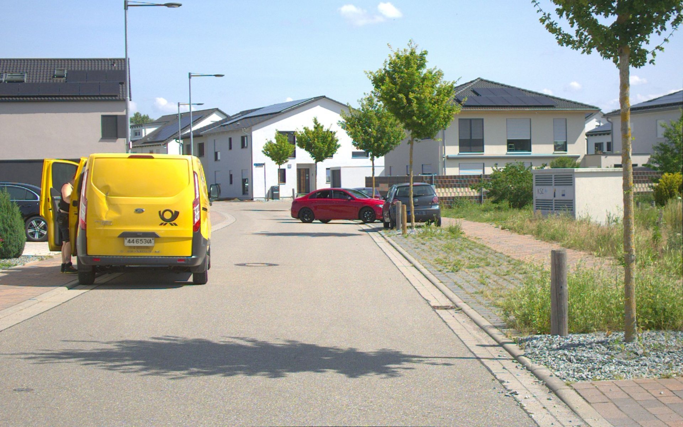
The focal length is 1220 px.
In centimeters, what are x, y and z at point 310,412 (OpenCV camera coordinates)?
(-20, 139, 840)

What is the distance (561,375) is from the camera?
394 inches

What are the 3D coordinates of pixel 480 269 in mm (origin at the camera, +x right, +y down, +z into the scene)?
(2495, 1062, 21557)

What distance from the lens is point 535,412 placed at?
8482mm

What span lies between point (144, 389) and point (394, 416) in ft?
6.95

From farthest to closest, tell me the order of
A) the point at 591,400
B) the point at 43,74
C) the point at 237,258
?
the point at 43,74 > the point at 237,258 > the point at 591,400

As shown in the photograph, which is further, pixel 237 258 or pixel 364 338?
pixel 237 258

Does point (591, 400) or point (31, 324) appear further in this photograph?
point (31, 324)

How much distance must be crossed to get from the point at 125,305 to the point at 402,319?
3706 mm

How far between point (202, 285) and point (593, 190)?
22416 millimetres

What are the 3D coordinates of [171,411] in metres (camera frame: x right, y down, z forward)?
(-1.15, 1.38, 8.39)

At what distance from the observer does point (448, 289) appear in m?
18.5

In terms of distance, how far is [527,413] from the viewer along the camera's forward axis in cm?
841

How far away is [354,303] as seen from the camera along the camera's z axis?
639 inches

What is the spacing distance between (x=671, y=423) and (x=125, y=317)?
7908mm

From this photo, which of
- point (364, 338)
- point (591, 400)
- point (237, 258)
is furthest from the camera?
point (237, 258)

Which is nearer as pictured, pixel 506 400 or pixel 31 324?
pixel 506 400

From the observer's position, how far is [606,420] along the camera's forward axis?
8.16 m

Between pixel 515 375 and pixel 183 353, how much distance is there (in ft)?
10.2

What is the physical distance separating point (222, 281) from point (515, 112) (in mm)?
58211

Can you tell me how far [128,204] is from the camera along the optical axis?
17846 mm

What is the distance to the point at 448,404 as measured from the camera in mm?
8840

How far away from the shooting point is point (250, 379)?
9.79 m
